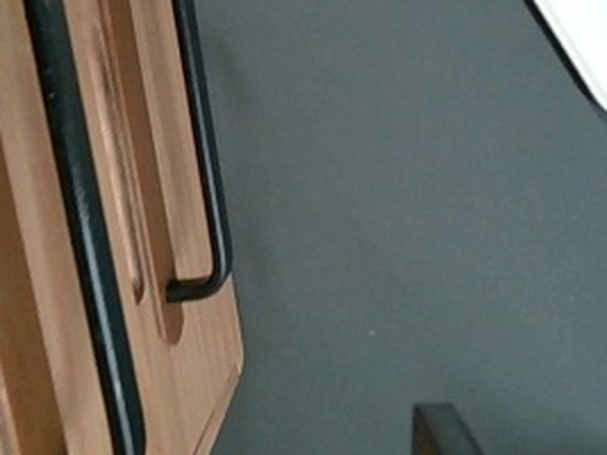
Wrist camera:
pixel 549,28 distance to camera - 18.7 inches
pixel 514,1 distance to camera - 18.7 inches
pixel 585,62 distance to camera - 18.9 inches
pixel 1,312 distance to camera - 9.5 inches
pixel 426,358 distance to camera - 21.7 inches
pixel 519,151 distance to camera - 19.8 inches
